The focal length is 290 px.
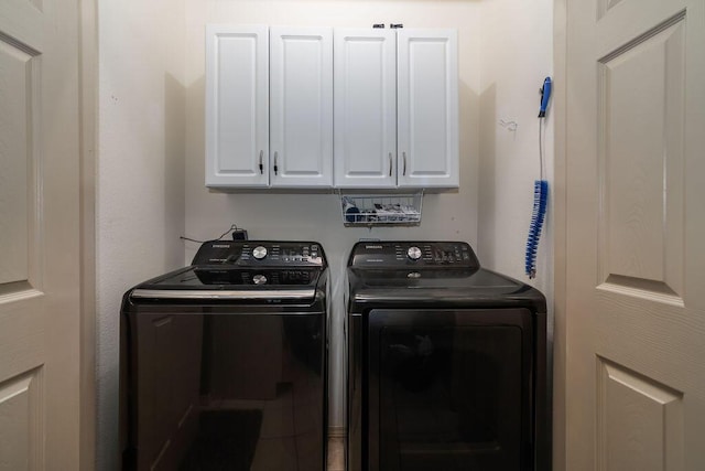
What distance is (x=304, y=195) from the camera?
1718 mm

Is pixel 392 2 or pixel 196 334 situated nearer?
pixel 196 334

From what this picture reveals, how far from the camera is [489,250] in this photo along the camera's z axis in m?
1.60

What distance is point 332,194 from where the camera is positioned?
1720 millimetres

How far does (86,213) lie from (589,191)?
169 cm

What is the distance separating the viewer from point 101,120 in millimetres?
1098

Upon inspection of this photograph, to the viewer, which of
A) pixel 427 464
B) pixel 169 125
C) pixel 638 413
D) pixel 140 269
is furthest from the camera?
pixel 169 125

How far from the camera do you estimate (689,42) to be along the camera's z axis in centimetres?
66

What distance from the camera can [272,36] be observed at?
138 cm

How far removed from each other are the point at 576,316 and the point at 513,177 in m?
0.68

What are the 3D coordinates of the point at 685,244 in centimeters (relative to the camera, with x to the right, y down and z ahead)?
(78, 2, 67)

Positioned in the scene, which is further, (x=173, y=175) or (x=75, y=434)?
(x=173, y=175)

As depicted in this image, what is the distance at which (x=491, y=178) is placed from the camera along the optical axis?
159 centimetres

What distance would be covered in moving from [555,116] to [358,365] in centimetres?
113

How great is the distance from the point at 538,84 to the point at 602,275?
0.80 metres

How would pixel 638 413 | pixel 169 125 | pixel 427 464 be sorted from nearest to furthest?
pixel 638 413
pixel 427 464
pixel 169 125

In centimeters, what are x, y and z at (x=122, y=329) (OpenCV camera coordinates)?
(-77, 31, 97)

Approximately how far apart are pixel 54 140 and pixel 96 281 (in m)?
0.50

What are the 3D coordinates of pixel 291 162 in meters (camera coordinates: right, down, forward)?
(-0.30, -0.36, 1.42)

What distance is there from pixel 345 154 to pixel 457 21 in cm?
114

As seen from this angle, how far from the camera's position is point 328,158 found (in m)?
1.42

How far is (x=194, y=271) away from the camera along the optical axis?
4.54 feet
